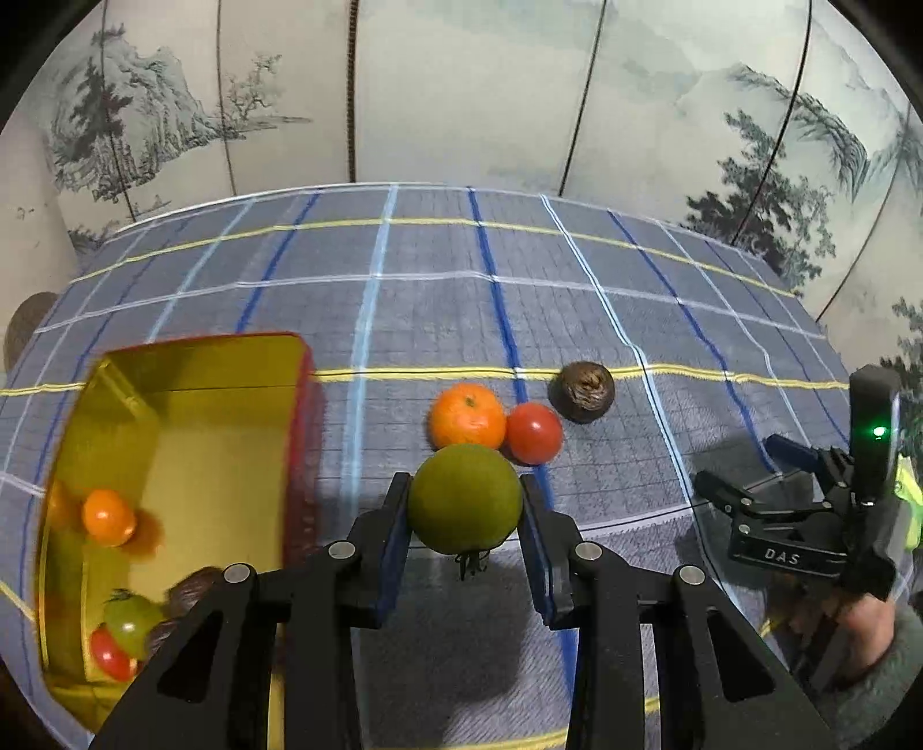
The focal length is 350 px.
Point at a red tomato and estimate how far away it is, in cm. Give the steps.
Pixel: (534, 433)
Endpoints: (529, 465), (539, 403)
Size in the image = sqrt((539 - 529)^2 + (465 - 403)^2) = 63 px
True size ≈ 3.3 cm
Depth = focal length * true size / size in the image = 350 * 3.3 / 63 = 18.3 cm
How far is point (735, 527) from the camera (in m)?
0.13
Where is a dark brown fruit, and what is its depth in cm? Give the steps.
Pixel: (581, 391)
Endpoints: (561, 369), (605, 413)
Size in the image = sqrt((605 - 561)^2 + (413 - 369)^2) = 62 px
True size ≈ 3.8 cm
Depth = focal length * true size / size in the image = 350 * 3.8 / 62 = 21.5 cm
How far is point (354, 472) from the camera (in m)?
0.18
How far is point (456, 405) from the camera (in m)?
0.18
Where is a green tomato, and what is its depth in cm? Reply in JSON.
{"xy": [465, 498], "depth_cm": 9.4}
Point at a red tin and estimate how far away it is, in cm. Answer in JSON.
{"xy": [191, 416], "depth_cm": 18.2}
